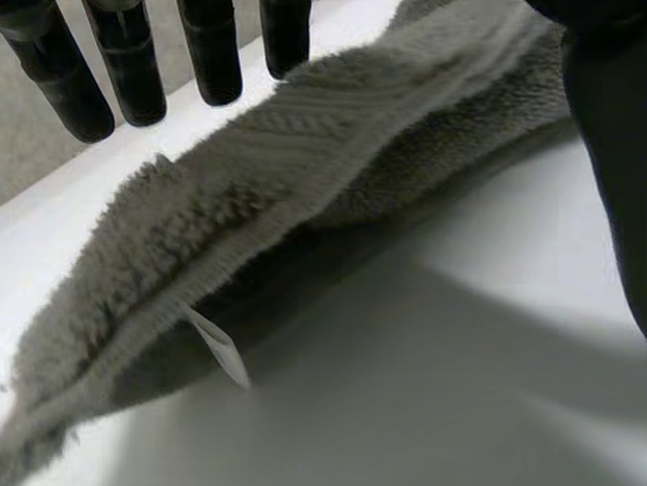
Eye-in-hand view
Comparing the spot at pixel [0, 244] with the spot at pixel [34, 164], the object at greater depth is the spot at pixel [34, 164].
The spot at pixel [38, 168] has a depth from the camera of 601 mm.
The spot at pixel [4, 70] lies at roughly 561 mm from the camera.
